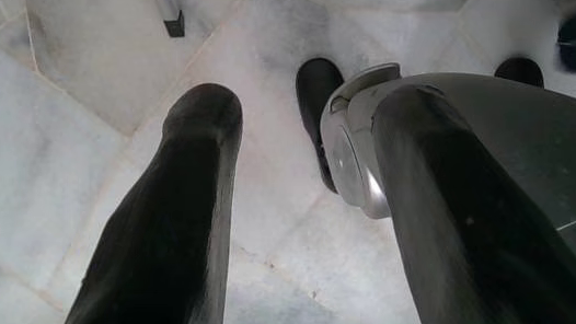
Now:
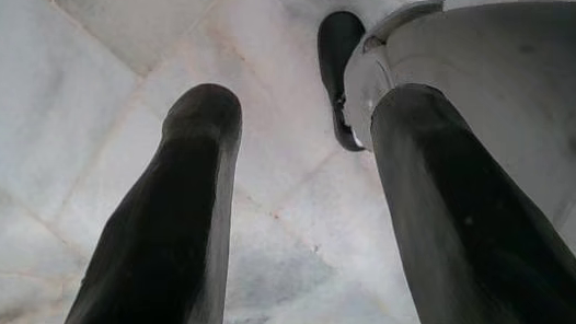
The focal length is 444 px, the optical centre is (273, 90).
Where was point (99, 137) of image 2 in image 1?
[88, 200]
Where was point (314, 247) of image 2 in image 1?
[312, 294]
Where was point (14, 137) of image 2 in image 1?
[3, 207]
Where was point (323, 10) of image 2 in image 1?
[299, 58]
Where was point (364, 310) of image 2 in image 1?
out of view
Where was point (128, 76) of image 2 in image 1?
[114, 137]
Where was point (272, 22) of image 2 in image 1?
[250, 74]
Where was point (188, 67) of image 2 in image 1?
hidden
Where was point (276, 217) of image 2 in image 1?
[271, 265]
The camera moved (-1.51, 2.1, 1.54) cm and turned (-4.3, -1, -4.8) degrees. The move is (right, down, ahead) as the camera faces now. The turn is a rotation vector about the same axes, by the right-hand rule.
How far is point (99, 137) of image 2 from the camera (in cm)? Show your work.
Same point in image 1: (88, 200)
Lens distortion: small
With the camera's turn undone = (88, 200) rotated by (4.3, 1, 4.8) degrees = (93, 150)
Shift in y = 150 - 137 = 13 px
Pixels from centre = 150 - 90 = 60 px
Depth = (focal length * move down - pixels from centre * move ahead) / shift = (444 * 2.1 - 60 * 1.54) / 13 = (932.4 - 92.4) / 13 = 840 / 13 = 64.6 cm
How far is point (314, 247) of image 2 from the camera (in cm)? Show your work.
Same point in image 1: (312, 294)
Lens distortion: small
With the camera's turn undone = (312, 294) rotated by (4.3, 1, 4.8) degrees = (303, 258)
Shift in x = 303 - 314 = -11 px
Pixels from centre = 303 - 273 = 30 px
Depth = (focal length * move right - pixels from centre * move ahead) / shift = (444 * (-1.51) - 30 * 1.54) / (-11) = (-670.44 - 46.2) / (-11) = -716.64 / (-11) = 65.1 cm
